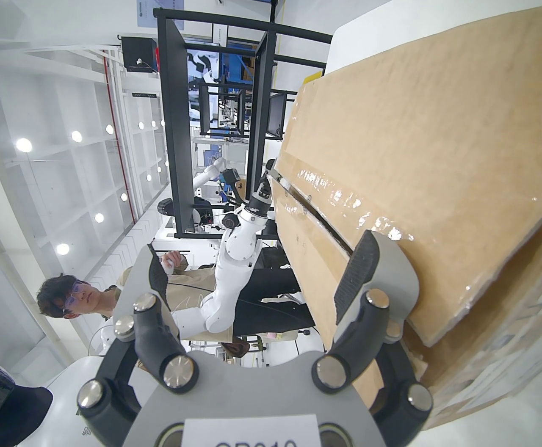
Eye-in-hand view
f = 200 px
Measured from the camera, the farther of the spot at pixel column 421, row 148 and the spot at pixel column 390, row 24 is the spot at pixel column 390, row 24.
Of the spot at pixel column 182, row 174 and the spot at pixel column 485, row 330, the one sitting further away is the spot at pixel column 182, row 174.
The spot at pixel column 182, row 65 sits deeper in the scene than the spot at pixel column 233, row 241, by 0.261 m.
Along the camera's viewing axis, the spot at pixel column 86, row 97 is 3.725 m out.
